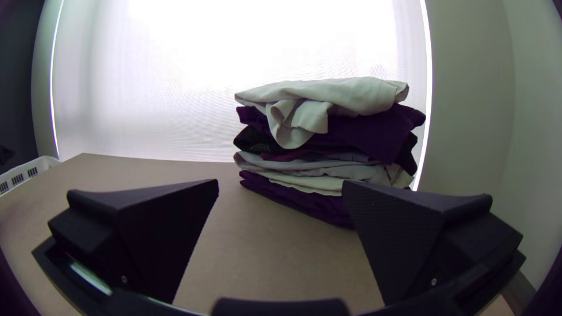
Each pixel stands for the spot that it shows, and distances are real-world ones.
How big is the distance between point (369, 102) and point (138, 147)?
2.617 ft

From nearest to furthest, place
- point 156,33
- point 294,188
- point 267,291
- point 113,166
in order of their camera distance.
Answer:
point 267,291, point 294,188, point 113,166, point 156,33

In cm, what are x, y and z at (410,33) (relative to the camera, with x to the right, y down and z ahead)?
(48.4, -37.9, 57.4)

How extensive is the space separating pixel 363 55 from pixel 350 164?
0.478 m

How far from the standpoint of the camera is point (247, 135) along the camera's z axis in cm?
40.4

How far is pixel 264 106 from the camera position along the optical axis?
0.360 meters

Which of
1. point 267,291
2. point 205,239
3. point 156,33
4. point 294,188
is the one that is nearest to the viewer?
point 267,291

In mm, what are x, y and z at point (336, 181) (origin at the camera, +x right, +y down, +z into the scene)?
(80, 68, 277)

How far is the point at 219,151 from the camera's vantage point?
0.648 metres

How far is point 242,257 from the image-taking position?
0.225 m

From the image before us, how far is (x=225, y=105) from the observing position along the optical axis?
0.621 meters

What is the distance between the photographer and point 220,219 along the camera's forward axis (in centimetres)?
30.8

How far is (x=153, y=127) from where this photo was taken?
2.075 feet

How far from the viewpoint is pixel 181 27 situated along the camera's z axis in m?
0.558

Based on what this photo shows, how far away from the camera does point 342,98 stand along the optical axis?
0.821 feet

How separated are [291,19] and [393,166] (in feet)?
1.752

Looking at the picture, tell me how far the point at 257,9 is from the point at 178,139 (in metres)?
0.515

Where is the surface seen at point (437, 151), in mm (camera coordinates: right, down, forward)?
(566, 62, 567)

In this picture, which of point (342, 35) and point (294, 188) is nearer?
point (294, 188)

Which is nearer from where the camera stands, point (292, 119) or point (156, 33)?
point (292, 119)

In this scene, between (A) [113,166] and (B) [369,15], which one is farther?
(B) [369,15]

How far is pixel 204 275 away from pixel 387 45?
78.2 centimetres

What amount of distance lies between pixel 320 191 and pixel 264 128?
0.153 metres
